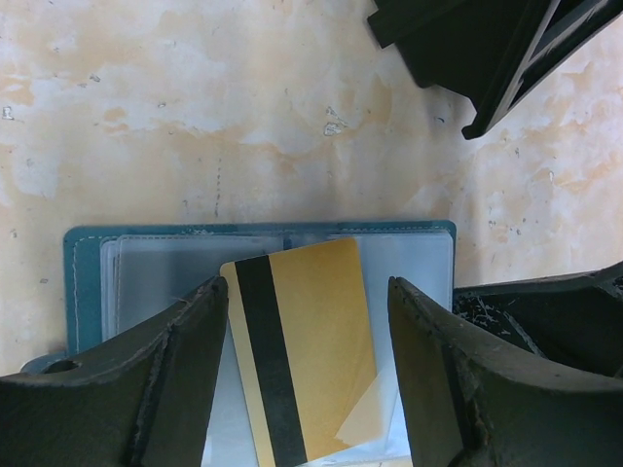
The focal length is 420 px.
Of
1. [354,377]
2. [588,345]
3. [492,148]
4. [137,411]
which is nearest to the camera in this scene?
[137,411]

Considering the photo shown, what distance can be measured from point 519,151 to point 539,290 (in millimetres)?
98

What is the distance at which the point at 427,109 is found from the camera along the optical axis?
196 millimetres

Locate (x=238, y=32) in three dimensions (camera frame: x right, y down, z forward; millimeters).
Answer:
(-28, -76, 157)

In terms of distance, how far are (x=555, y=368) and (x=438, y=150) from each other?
0.141m

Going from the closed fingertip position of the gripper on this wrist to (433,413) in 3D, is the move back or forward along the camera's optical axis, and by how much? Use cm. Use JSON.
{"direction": "back", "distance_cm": 5.3}

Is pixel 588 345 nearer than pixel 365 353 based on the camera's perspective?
Yes

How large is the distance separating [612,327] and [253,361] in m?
0.121

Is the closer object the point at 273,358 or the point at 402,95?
the point at 273,358

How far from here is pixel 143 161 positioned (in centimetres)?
14.7

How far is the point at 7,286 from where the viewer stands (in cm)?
13.2

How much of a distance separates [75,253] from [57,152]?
3.4 cm

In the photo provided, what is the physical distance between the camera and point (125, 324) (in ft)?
0.450

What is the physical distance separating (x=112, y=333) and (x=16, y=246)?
0.041m

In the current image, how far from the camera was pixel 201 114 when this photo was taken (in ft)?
0.504

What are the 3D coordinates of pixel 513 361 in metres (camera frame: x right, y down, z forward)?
(0.037, 0.023, 0.077)

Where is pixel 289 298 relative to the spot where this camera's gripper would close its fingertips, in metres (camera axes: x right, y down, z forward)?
(-0.006, 0.005, 0.008)

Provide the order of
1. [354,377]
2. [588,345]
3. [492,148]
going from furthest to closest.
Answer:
[492,148] → [354,377] → [588,345]

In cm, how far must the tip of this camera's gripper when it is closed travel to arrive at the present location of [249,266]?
2.2

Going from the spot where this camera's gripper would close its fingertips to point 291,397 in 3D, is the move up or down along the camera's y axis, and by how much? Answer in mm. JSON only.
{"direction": "down", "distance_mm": 43}

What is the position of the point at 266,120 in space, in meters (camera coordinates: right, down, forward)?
(-0.018, -0.044, 0.164)

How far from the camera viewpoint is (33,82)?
0.431 ft

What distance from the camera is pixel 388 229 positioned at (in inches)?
7.08

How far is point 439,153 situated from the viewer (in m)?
0.201

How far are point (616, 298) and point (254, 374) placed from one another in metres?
0.123

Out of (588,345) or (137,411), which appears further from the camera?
(588,345)

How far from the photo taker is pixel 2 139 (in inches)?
5.07
